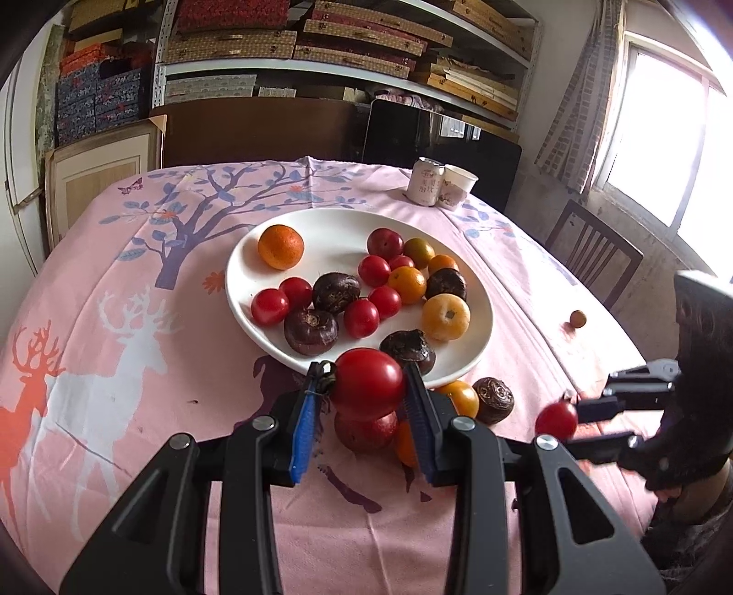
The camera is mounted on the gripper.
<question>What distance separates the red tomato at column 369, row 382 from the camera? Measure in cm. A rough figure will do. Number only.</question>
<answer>10</answer>
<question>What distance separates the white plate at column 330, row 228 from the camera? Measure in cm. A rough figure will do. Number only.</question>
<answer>34</answer>
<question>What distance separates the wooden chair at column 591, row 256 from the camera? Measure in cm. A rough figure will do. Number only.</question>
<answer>73</answer>
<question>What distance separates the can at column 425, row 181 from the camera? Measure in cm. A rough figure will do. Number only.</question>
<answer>50</answer>
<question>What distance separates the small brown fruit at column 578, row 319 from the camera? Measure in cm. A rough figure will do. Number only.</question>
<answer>31</answer>
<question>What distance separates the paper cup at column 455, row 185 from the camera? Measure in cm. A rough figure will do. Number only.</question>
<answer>51</answer>
